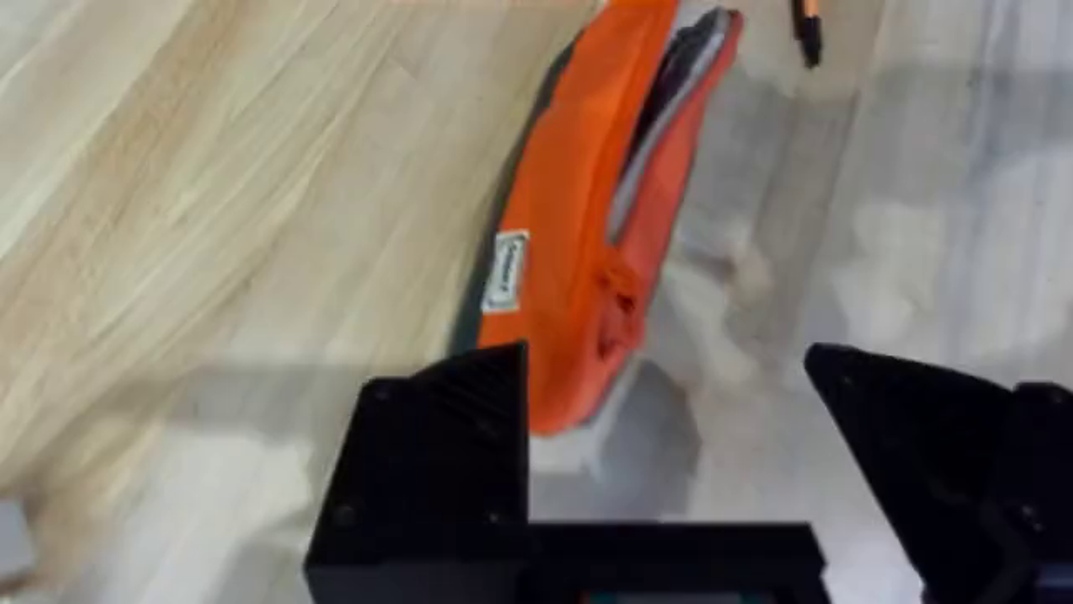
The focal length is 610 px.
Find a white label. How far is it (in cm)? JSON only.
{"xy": [512, 240], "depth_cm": 27.0}
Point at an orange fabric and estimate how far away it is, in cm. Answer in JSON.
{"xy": [587, 277], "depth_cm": 23.2}
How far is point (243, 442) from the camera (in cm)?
26.8
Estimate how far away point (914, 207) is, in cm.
39.5
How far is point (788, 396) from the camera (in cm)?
34.2
